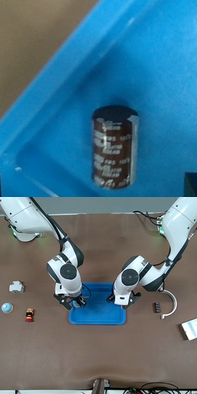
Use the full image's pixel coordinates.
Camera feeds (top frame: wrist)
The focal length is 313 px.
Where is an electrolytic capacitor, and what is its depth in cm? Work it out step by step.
Position in the image: (115, 146)
Endpoints: (114, 105), (114, 189)
Apparent size = 189 - 105 = 84 px
Real size: about 5.1 cm
Distance from the camera = focal length * real size / apparent size = 313 * 5.1 / 84 = 19.0 cm
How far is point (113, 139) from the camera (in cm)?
18.4
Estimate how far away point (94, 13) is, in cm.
16.1
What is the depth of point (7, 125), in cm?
18.4
